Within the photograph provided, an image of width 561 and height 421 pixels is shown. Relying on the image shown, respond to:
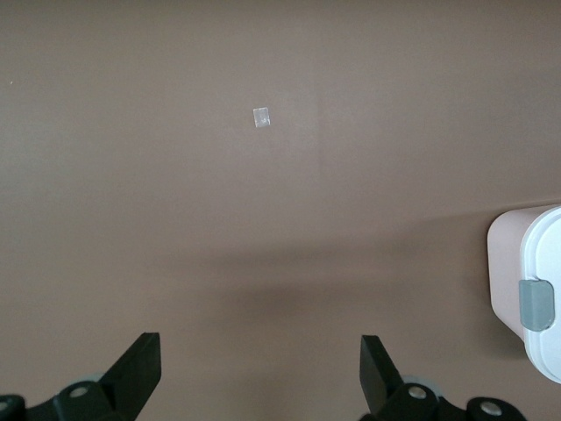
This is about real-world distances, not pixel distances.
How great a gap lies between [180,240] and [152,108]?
0.726 feet

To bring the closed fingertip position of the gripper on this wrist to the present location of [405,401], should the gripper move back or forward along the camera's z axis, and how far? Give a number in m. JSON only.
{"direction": "back", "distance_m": 0.064}

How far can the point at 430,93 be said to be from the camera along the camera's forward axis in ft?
1.737

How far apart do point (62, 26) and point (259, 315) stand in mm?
567

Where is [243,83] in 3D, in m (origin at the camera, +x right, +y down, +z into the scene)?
(-0.063, -0.206, 0.536)

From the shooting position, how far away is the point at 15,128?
1.837 ft

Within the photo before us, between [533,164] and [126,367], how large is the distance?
0.633 meters

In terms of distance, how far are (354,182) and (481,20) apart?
1.020 ft

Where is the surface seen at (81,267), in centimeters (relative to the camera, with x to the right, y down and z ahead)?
(-35.3, 9.2, 59.1)

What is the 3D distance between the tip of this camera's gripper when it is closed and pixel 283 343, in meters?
0.459

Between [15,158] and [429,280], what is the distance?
0.725 meters

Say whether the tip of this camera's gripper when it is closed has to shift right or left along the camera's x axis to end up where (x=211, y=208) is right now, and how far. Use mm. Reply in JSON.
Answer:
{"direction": "left", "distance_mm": 109}

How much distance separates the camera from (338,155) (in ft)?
1.790

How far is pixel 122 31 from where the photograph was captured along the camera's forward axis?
533 millimetres

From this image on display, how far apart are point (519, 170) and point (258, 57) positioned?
453 millimetres

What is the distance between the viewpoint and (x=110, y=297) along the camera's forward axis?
59.6 cm

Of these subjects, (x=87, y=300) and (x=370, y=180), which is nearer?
(x=370, y=180)

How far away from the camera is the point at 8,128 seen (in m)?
0.560

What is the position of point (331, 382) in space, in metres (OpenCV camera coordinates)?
(0.086, 0.300, 0.602)

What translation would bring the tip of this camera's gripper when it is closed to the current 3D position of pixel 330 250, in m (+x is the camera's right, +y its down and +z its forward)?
(0.088, -0.002, 0.403)

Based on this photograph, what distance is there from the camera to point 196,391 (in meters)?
0.612

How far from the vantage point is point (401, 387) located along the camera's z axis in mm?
108

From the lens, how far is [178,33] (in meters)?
0.530

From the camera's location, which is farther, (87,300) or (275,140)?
(87,300)
